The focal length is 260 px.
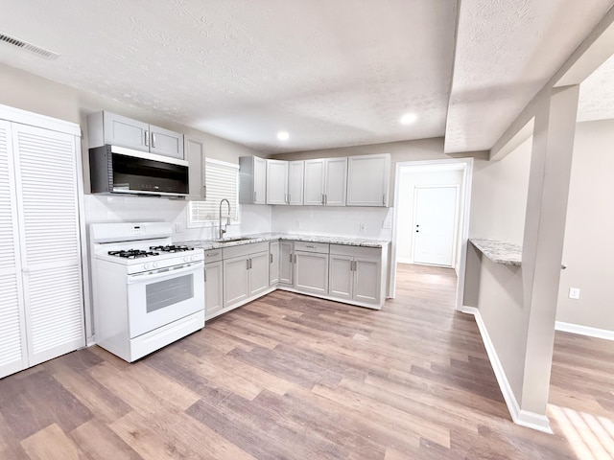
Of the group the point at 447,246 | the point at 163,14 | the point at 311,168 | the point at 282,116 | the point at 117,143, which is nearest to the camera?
the point at 163,14

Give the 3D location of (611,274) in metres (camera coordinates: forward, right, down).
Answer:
(2.78, 3.28, 0.48)

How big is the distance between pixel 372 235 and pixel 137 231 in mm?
3164

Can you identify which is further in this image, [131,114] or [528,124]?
[131,114]

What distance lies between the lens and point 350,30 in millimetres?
1485

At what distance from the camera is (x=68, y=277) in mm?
2355

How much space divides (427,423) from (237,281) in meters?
2.55

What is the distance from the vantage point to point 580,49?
1208 millimetres

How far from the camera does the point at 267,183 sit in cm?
430

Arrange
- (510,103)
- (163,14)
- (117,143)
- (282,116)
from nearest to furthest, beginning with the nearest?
(163,14) < (510,103) < (117,143) < (282,116)

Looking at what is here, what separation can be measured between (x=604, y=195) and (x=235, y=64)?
391 cm

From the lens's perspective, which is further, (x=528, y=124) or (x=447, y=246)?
(x=447, y=246)

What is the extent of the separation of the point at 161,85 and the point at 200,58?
0.67 metres

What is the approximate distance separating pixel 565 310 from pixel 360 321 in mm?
2381

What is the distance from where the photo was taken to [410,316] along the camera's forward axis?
3367 millimetres

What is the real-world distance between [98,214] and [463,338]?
158 inches

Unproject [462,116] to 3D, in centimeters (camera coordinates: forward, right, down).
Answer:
(219, 132, -97)

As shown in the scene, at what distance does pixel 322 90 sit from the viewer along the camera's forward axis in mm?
2252

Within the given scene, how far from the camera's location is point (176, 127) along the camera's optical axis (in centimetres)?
324

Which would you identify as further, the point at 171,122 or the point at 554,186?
the point at 171,122

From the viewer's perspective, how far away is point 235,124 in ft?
10.5

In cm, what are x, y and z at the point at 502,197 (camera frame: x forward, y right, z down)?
(329, 249, -41)

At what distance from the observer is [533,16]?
104 centimetres
